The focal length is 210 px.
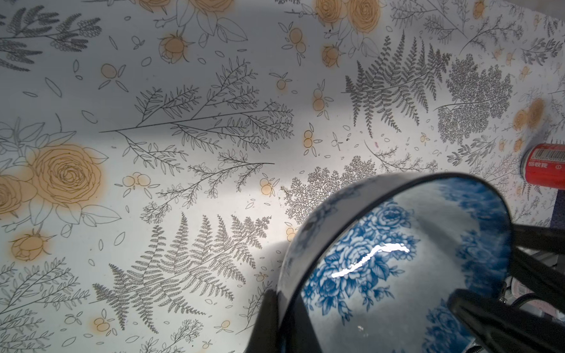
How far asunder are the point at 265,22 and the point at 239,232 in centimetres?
18.0

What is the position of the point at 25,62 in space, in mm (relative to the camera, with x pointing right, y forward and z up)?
(-168, 137, 70)

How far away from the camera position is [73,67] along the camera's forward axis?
146mm

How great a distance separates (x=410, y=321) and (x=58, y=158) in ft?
0.83

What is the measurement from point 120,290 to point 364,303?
197mm

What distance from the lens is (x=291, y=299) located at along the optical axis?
0.234ft

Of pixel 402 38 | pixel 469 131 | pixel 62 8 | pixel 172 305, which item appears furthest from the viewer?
pixel 469 131

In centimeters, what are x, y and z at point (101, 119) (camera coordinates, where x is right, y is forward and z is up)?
(-13.4, 15.7, 3.9)

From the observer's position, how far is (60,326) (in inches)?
6.76

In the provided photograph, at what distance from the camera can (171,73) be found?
0.550 feet

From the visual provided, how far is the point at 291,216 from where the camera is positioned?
0.23 metres

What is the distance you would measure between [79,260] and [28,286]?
35mm

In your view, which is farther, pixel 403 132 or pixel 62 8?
pixel 403 132

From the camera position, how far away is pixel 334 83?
0.22 meters

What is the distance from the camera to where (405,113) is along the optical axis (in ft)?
0.85

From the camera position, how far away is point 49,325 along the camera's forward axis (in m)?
0.17

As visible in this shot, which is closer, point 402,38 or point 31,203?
point 31,203
